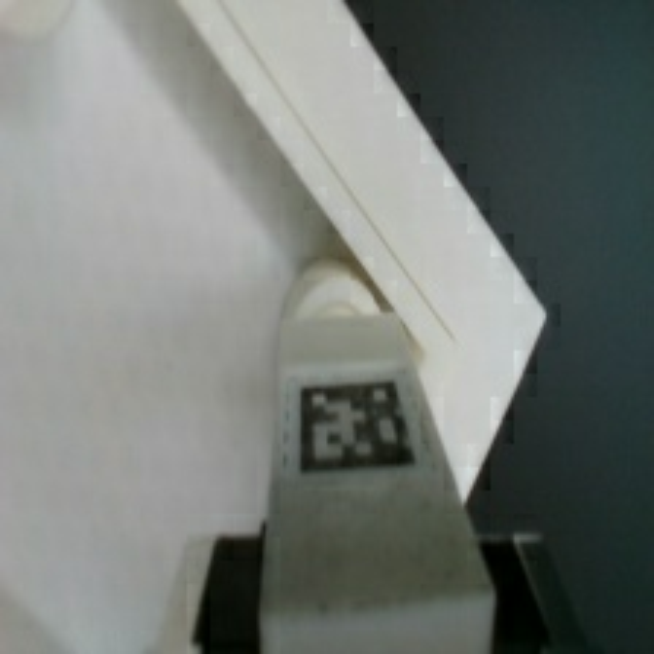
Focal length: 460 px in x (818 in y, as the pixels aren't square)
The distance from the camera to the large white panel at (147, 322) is 150 mm.
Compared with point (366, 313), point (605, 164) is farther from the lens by 35 mm.
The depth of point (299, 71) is 122 mm.
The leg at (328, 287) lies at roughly 128 mm from the camera.
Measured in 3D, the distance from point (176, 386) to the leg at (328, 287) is 59 mm.
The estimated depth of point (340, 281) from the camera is 130 mm.
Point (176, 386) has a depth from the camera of 153 mm.
